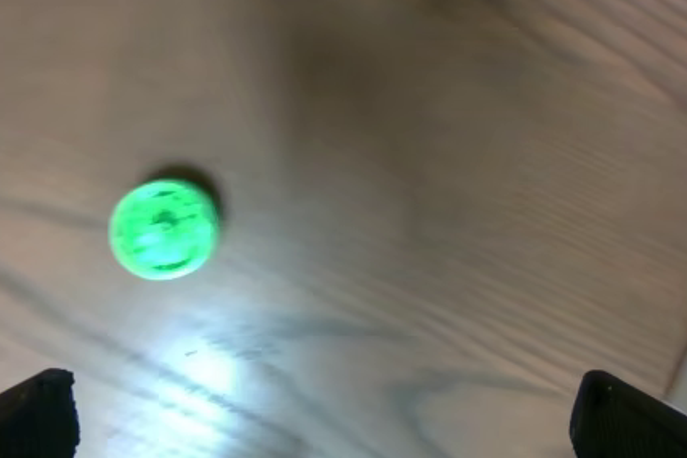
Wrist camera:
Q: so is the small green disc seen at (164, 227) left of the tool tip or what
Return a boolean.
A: true
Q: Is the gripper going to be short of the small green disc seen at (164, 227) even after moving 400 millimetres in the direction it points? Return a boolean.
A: false
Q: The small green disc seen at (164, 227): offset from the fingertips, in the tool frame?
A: left: 78 millimetres, down: 53 millimetres and forward: 169 millimetres
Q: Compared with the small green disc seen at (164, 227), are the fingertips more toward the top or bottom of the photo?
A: bottom
